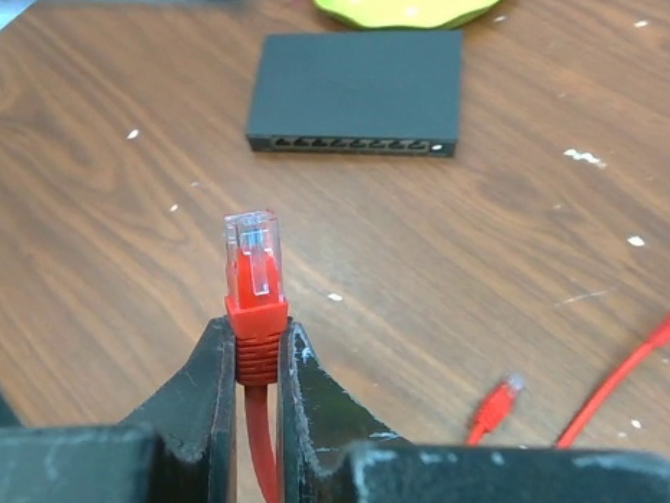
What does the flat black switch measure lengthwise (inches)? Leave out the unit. 6.2
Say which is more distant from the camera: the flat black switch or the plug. flat black switch
